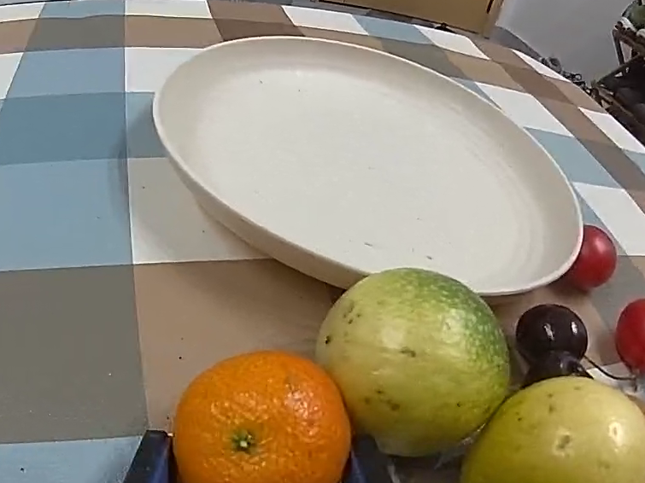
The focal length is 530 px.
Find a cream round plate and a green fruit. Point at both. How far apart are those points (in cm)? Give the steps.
Cream round plate: at (350, 162), depth: about 26.2 cm
Green fruit: at (412, 347), depth: about 12.9 cm
Difference across the image: about 8.7 cm
Depth difference = 26.2 - 12.9 = 13.3 cm
Distance = sqrt(difference across the image^2 + depth difference^2) = sqrt(8.7^2 + 13.3^2) = 15.9 cm
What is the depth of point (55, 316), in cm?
17.5
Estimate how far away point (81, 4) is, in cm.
37.8
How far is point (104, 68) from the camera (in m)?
0.30
